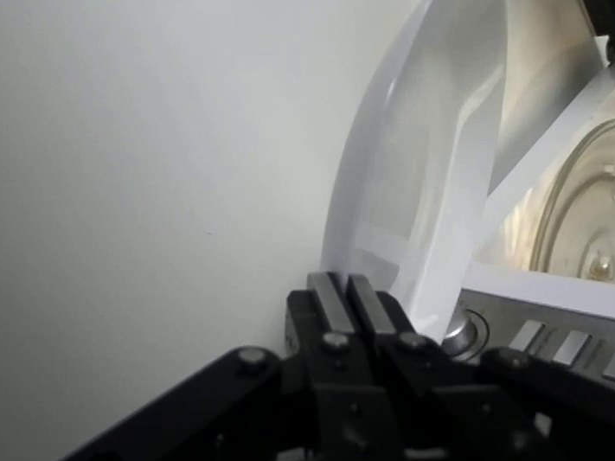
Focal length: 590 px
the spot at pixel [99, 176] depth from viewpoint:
0.28 m
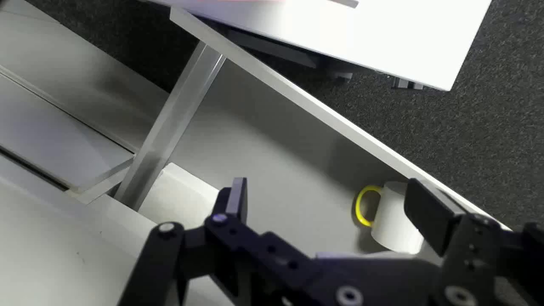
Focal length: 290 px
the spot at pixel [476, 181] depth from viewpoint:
1.18 m
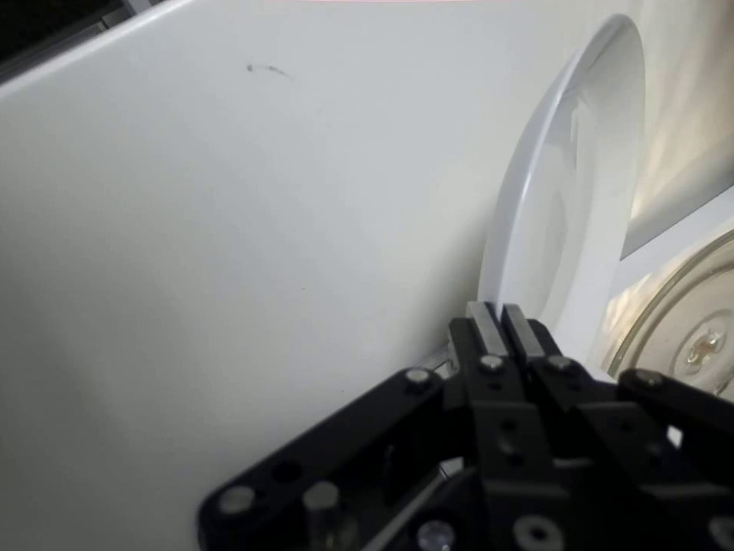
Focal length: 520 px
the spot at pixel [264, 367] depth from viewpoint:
0.34 m
